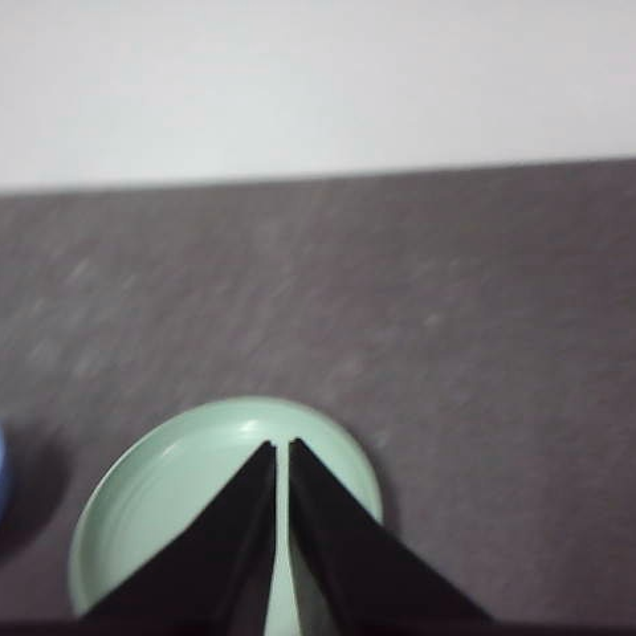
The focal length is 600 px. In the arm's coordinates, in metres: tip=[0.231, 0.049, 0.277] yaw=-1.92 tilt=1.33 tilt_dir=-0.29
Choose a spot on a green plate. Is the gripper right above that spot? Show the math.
Green plate: pixel (176, 502)
Going straight down, the gripper lands: below the picture
Offset right in the picture ≈ -0.130 m
Offset up in the picture ≈ 0.185 m
Picture right, in the arm's axes = (cos(yaw), sin(yaw)) = (cos(-1.92), sin(-1.92)) = (-0.342, -0.940)
Picture up, in the arm's axes = (-sin(yaw), cos(yaw)) = (0.940, -0.342)
Move = offset right × picture right + offset up × picture up = -0.130 × (-0.342, -0.940) + 0.185 × (0.940, -0.342) = (0.218, 0.059) m
Target = tip + move = (0.231, 0.049) + (0.218, 0.059) = (0.449, 0.108) m
Length of the move = √(0.218² + 0.059²) = 0.226 m
Lined up (within 0.02 m)? 0.226 ≥ 0.02, so no
